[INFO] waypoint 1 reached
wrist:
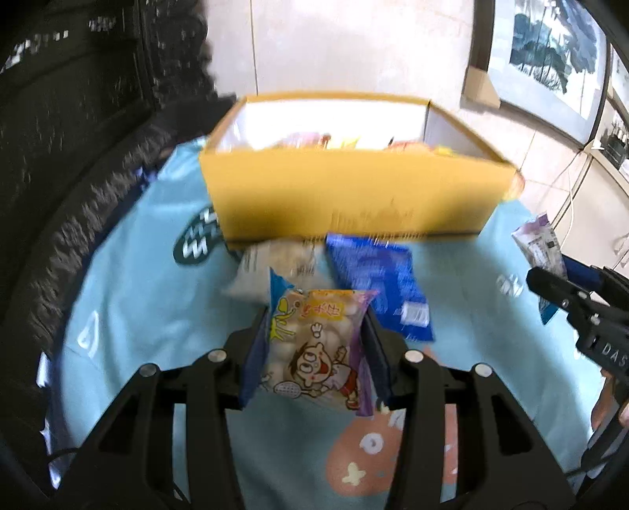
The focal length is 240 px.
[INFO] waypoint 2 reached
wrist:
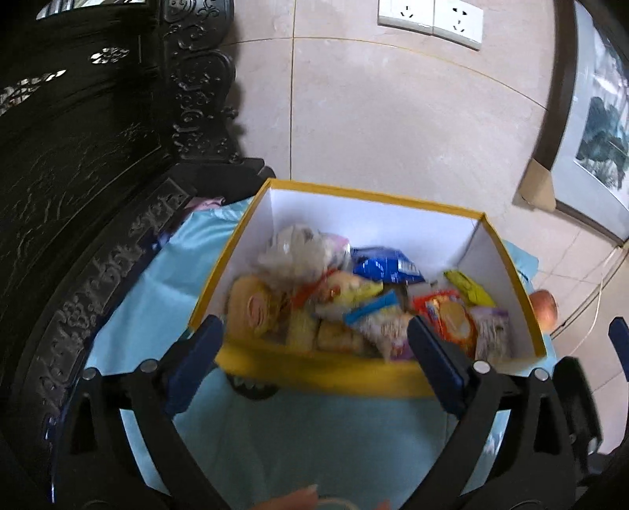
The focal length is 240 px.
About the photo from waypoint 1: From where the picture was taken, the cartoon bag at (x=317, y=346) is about 9.6 cm away.
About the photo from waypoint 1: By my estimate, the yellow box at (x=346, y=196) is 21.5 cm from the camera.
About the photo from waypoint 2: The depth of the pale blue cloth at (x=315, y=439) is 19.2 cm.
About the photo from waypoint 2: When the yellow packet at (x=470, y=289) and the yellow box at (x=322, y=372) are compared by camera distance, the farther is the yellow packet.
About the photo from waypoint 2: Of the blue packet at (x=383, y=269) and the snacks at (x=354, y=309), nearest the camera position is the snacks.
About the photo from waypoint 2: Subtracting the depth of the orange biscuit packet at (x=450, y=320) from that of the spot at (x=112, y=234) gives 4.9 cm.
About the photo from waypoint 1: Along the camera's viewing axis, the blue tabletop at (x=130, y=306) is 20.8 cm out.
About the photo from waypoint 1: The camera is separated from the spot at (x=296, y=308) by 11.0 cm.
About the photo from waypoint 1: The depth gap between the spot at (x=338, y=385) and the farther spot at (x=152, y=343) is 9.7 cm.
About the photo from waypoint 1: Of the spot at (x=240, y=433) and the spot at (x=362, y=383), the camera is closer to the spot at (x=362, y=383).
